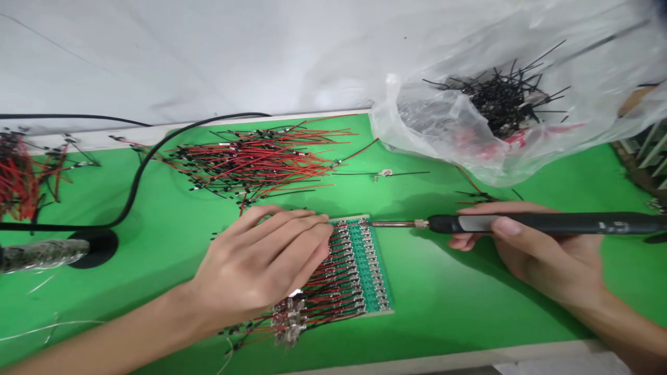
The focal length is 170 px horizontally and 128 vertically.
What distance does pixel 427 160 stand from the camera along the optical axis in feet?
0.697

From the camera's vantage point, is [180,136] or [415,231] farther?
[180,136]

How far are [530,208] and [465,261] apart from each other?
0.099 m

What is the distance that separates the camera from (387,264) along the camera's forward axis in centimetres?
18.4

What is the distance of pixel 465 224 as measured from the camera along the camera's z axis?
0.139 metres

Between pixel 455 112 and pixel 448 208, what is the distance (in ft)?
0.444

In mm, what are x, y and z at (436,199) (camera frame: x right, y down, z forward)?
(125, 17, 201)

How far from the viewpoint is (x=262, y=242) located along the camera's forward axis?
0.377 ft

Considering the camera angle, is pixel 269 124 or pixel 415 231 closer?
pixel 415 231

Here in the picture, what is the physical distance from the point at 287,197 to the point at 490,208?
0.198m

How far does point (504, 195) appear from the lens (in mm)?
202

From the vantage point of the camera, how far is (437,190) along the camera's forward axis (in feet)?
0.667

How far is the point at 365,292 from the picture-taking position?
169 millimetres

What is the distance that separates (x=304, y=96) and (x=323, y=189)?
168mm

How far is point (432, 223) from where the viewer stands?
0.150m

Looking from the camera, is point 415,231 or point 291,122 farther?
point 291,122

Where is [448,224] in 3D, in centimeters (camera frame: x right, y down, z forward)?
(9.9, 4.1, 14.4)

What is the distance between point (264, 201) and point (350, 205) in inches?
4.04

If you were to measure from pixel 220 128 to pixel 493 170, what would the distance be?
0.310 meters

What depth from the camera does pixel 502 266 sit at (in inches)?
7.25

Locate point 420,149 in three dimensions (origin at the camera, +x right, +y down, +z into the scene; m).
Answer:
(0.074, -0.043, 0.140)
